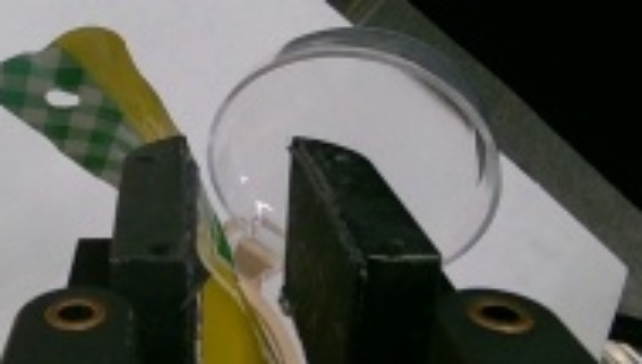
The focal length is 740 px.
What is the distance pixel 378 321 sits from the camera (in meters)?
0.081

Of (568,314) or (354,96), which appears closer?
(354,96)

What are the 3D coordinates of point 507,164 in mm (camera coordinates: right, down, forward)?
(112, -10, 491)

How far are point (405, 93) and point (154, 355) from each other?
0.128 metres

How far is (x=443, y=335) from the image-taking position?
0.246 feet

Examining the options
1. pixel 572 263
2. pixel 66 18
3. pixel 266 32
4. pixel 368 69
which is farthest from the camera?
pixel 572 263

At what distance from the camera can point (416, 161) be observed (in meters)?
0.202

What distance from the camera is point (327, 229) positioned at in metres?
0.089

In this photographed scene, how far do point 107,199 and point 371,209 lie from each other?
0.848 ft

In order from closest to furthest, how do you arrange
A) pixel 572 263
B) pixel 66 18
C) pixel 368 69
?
pixel 368 69 → pixel 66 18 → pixel 572 263

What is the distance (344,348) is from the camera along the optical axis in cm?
8.2

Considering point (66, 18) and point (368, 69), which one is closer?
point (368, 69)

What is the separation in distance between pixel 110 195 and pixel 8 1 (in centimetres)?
11.4

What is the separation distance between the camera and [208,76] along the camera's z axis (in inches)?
15.53

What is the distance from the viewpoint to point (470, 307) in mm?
79

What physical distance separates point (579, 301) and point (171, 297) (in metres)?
0.426

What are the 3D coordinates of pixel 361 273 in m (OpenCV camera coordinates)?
(0.004, 0.010, 0.079)

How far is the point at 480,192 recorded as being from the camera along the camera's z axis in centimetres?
20.5

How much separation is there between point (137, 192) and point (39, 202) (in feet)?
0.784

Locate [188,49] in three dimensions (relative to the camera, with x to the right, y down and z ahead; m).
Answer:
(-0.072, -0.072, 0.395)

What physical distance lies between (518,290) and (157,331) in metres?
0.389

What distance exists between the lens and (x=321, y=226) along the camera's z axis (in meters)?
0.092

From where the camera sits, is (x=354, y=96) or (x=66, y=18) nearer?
(x=354, y=96)
